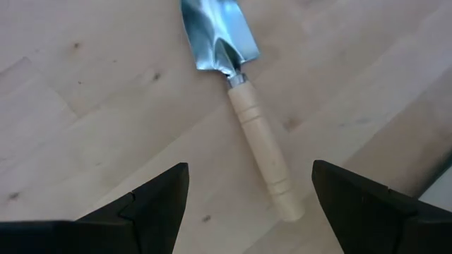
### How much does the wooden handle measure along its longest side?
10.5 cm.

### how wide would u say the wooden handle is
1.8 cm.

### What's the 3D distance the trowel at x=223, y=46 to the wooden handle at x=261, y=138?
6.7 cm.

